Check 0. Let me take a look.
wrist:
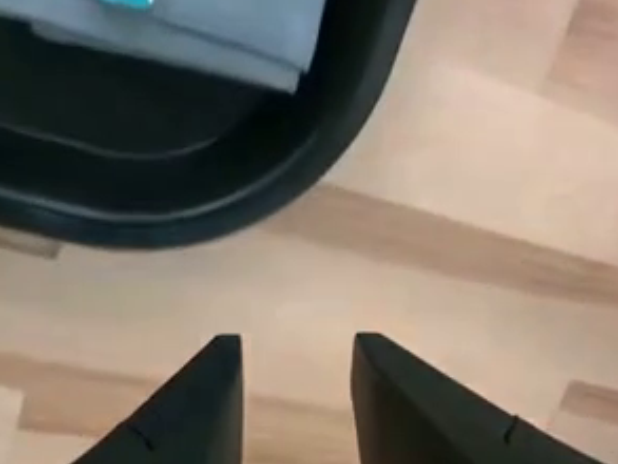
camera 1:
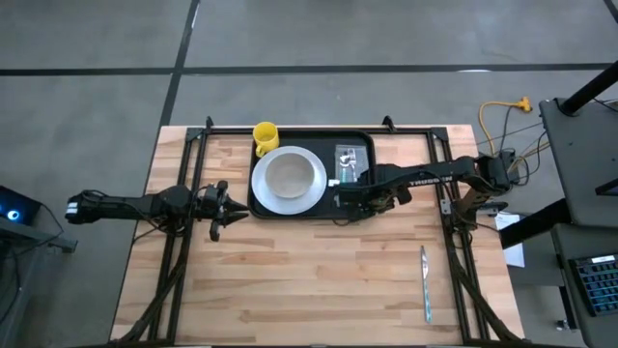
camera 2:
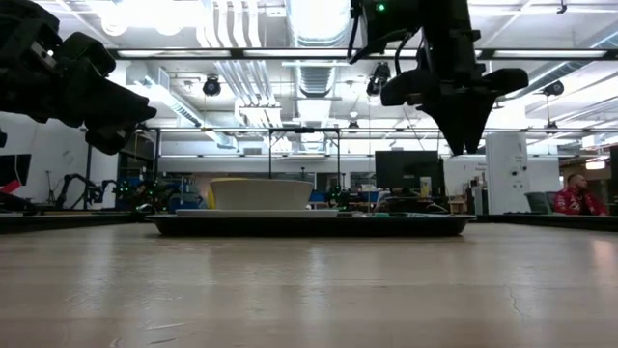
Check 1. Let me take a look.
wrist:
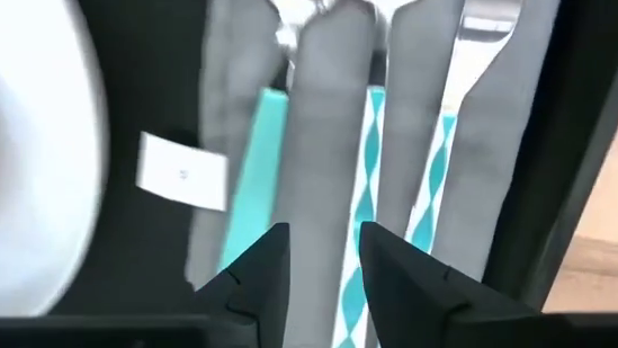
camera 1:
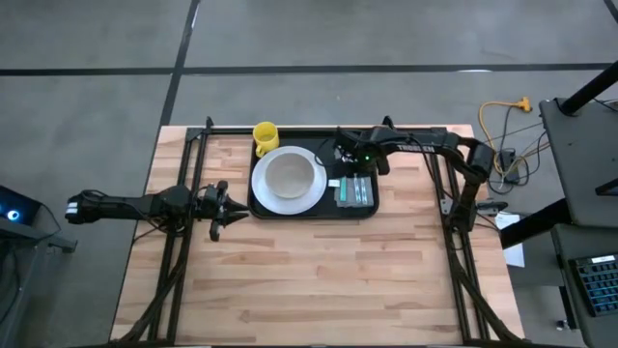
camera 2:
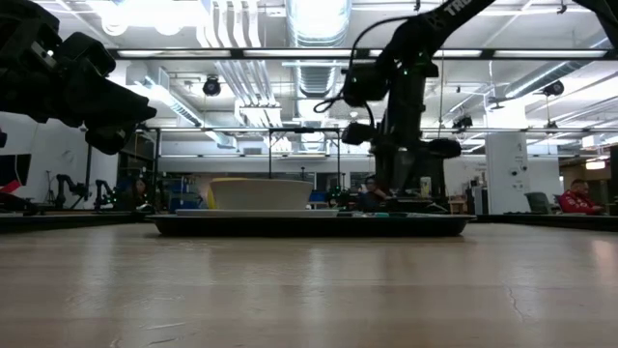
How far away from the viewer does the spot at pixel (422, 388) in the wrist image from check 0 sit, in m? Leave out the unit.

0.086

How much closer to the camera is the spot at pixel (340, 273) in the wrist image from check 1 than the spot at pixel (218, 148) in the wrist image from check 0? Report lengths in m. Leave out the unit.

0.027

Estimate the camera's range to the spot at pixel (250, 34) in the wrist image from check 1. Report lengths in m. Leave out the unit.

0.144

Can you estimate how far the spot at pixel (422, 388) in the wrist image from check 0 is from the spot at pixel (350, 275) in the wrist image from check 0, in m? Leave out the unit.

0.136

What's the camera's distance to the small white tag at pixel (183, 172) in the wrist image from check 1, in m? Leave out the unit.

0.155

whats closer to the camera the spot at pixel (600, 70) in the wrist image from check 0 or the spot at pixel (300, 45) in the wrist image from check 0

spot at pixel (300, 45) in the wrist image from check 0

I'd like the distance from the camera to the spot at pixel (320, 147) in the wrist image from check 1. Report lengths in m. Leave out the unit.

0.161

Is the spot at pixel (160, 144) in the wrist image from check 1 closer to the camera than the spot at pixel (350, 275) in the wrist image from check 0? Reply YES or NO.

YES

